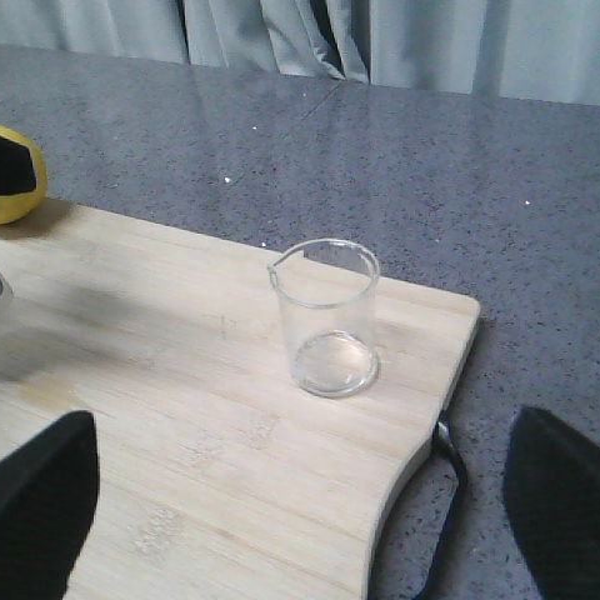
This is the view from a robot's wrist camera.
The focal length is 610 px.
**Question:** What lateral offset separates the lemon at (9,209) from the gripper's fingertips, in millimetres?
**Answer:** Left: 195 millimetres

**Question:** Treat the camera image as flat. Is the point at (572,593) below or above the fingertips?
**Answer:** Below

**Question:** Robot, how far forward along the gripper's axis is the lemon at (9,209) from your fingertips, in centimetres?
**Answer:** 30.2 centimetres

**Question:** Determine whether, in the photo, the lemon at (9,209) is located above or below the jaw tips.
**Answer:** Above

